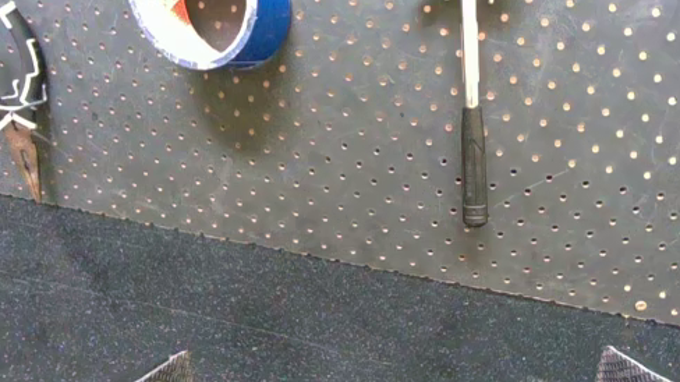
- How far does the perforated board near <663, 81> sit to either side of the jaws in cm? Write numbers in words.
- right by sixteen centimetres
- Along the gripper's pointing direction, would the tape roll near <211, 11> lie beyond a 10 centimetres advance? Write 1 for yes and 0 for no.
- 1
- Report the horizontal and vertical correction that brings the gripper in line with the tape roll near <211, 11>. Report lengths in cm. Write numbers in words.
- left by fourteen centimetres / up by five centimetres
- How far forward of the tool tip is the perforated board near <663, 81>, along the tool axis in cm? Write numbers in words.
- twenty-two centimetres
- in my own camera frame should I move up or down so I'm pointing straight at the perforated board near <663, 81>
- up
